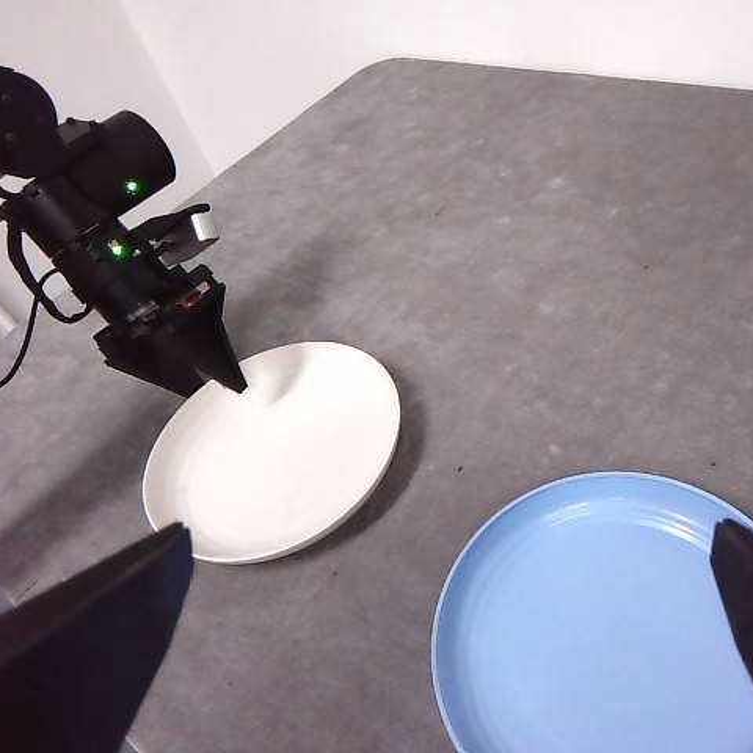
Centering the tool tip on the white plate at x=276, y=455 calls for a sideways translation of 134 mm to the left.
Along the tool axis, the white plate at x=276, y=455 sits beyond the tool tip by 378 mm.
Relative to the end effector, the blue plate at x=611, y=618 falls on the right.
In the tool frame, the up-or-down offset from the tool line to the blue plate at x=611, y=618 is 200 mm down.
